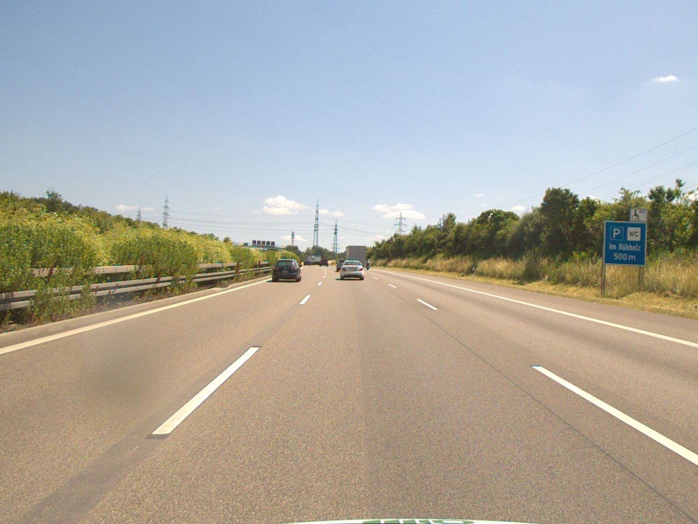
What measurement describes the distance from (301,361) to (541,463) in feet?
18.8

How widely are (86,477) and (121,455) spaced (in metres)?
0.64

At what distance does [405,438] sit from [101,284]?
15.6 metres

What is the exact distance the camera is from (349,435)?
623 cm

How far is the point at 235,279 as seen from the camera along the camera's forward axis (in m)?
39.6

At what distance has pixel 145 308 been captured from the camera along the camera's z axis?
20.7m

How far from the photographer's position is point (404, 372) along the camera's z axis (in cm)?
975

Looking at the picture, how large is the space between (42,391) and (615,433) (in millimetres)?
6228

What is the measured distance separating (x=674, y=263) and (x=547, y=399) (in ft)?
91.4

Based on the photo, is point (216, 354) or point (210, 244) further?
point (210, 244)

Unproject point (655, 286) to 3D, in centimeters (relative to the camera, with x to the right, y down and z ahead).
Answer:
(1393, 106, 3150)

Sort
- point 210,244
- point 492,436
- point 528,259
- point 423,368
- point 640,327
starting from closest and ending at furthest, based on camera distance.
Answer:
1. point 492,436
2. point 423,368
3. point 640,327
4. point 210,244
5. point 528,259

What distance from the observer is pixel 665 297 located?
29429 mm

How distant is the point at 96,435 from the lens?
20.6ft

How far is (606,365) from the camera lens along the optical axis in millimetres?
10631

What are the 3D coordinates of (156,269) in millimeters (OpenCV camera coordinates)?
(-6433, 233, 23916)

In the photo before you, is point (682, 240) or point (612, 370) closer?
point (612, 370)

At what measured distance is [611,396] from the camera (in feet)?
26.2

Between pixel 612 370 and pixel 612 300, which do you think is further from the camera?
pixel 612 300

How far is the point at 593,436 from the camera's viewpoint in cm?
623

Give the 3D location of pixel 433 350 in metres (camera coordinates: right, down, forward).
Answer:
(1.45, 1.45, 12.01)

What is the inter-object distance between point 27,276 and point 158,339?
8.69 feet

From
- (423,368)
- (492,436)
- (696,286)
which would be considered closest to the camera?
(492,436)
